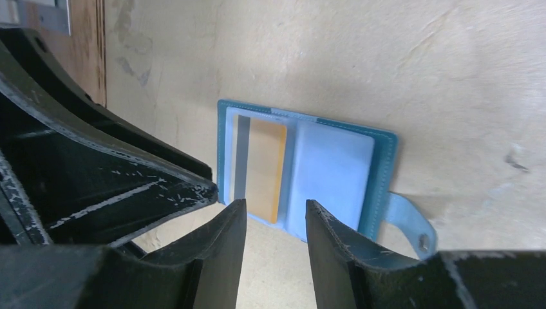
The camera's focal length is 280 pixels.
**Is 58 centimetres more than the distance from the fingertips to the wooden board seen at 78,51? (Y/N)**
Y

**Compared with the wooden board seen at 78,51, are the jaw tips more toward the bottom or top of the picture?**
bottom

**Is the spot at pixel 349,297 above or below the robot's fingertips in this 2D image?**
below

